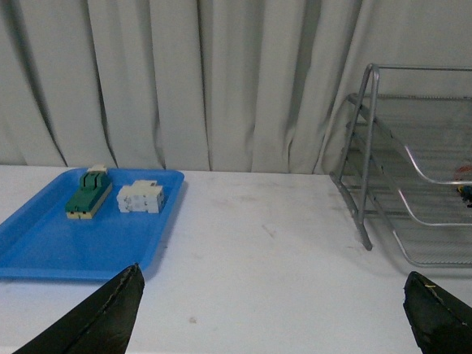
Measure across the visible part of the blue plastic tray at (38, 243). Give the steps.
Real span: about 27.0 cm
Edges: (3, 223), (165, 225)
Span in the image = sqrt((165 - 3)^2 + (225 - 223)^2) = 162 px
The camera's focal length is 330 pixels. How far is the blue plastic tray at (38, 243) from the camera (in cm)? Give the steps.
Distance from the camera = focal length * real span / span in the image = 330 * 27.0 / 162 = 55.0 cm
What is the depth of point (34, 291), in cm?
43.9
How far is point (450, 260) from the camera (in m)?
0.508
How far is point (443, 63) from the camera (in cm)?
60.8
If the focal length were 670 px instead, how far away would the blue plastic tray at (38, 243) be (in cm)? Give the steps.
Distance from the camera = focal length * real span / span in the image = 670 * 27.0 / 162 = 111.7 cm
